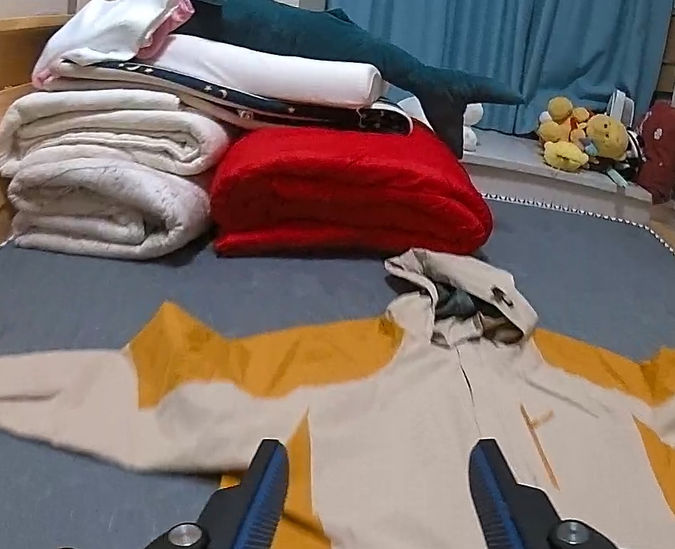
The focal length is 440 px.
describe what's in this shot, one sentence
A gripper is over a beige and mustard hooded jacket spread on a grey bed, with folded bedding and a dark teal plush behind it and yellow stuffed toys by a blue curtain.

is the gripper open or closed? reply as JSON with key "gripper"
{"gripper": "open"}

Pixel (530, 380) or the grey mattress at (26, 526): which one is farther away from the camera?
Pixel (530, 380)

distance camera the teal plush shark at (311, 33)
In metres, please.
0.912 m

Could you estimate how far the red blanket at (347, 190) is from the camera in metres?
0.823 m

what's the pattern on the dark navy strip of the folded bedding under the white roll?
small light moons and stars

